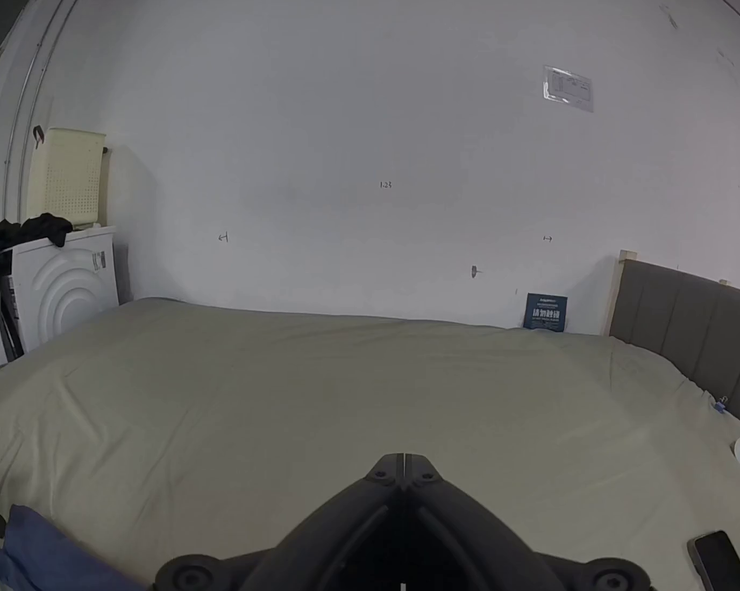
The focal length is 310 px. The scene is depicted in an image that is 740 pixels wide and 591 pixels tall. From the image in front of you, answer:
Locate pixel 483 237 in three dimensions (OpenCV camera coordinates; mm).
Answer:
(400, -215, 1031)

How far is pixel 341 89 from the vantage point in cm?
98.0

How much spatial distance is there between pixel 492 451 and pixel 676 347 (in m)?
0.71

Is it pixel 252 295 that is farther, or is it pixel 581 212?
pixel 252 295

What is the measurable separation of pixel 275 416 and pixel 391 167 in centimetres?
88.1

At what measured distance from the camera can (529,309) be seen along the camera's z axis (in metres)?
1.06

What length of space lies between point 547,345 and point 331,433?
28.39 inches

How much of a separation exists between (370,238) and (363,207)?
0.376 ft

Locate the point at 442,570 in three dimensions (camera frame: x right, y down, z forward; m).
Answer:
(0.017, 0.071, 0.055)

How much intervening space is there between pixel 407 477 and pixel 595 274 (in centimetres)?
126.6

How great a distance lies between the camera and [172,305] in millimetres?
1101

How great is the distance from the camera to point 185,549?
213mm

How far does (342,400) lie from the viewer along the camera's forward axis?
21.04 inches

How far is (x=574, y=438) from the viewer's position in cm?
39.4

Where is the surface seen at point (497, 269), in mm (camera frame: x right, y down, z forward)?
(460, -102, 1047)

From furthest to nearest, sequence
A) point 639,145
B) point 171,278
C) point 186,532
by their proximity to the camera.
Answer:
point 171,278 → point 639,145 → point 186,532

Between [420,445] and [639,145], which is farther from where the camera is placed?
[639,145]

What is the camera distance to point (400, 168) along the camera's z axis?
1.02 m

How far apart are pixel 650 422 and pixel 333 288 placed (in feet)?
3.44

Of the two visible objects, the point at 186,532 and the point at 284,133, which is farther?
the point at 284,133

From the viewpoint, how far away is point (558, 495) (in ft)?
0.95

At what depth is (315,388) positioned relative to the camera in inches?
22.51

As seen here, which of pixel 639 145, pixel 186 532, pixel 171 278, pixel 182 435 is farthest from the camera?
pixel 171 278
